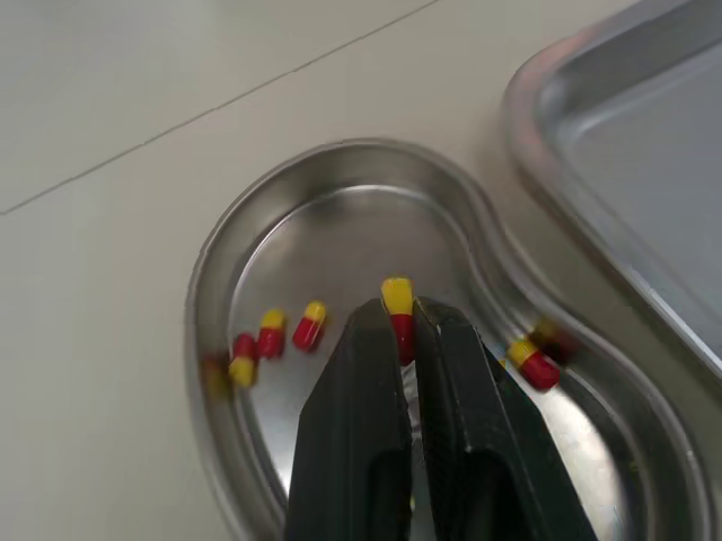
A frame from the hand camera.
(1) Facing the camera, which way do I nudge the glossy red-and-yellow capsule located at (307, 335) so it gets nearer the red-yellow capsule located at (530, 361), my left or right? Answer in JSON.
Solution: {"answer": "left"}
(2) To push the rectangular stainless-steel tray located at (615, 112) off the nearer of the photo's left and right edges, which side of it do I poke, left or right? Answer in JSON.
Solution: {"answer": "left"}
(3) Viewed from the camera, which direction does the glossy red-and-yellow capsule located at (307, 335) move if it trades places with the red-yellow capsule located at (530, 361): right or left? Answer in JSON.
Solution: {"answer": "right"}
